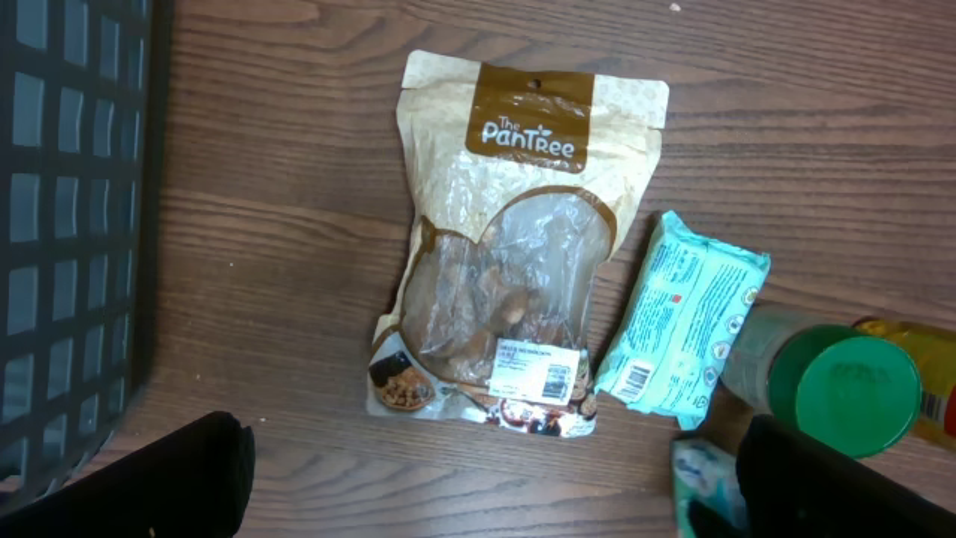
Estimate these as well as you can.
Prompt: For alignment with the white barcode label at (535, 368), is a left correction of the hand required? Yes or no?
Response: No.

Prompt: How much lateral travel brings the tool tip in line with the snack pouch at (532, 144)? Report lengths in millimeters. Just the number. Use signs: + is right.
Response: 30

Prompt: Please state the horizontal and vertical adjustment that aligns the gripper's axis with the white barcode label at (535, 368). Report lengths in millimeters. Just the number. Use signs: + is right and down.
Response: (33, 105)

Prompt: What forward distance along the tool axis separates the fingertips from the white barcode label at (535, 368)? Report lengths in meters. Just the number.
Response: 0.160

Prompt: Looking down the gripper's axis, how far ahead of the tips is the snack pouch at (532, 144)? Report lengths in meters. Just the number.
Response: 0.208

